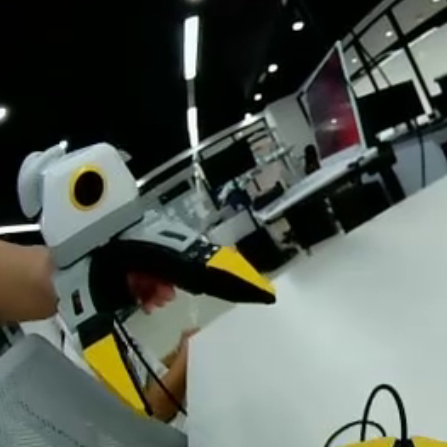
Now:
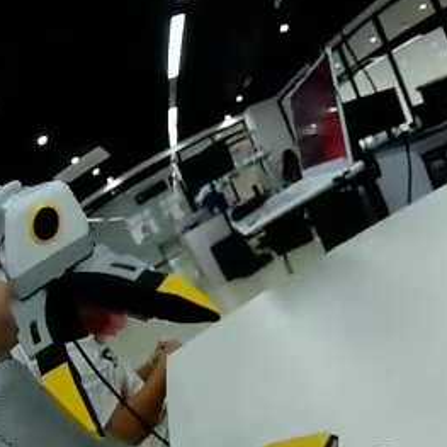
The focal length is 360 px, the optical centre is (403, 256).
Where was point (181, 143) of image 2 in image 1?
[202, 143]
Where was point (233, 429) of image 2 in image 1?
[249, 399]
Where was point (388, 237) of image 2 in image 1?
[405, 217]
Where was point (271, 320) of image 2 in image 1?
[291, 300]
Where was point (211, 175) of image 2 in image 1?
[234, 173]
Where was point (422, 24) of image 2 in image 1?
[436, 17]
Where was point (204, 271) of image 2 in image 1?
hidden
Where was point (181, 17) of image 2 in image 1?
[194, 20]
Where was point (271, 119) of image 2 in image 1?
[291, 116]
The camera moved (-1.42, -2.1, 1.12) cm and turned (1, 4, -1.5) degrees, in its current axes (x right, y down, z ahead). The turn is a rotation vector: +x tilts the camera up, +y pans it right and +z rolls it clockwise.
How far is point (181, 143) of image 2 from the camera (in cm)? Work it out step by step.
Match in image 1: (202, 143)
Lens distortion: too large to triangulate
Depth by eye ≈ 401.0 cm
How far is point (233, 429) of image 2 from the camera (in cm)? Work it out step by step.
Match in image 1: (249, 399)
Lens distortion: too large to triangulate
Depth by eye ≈ 26.8 cm
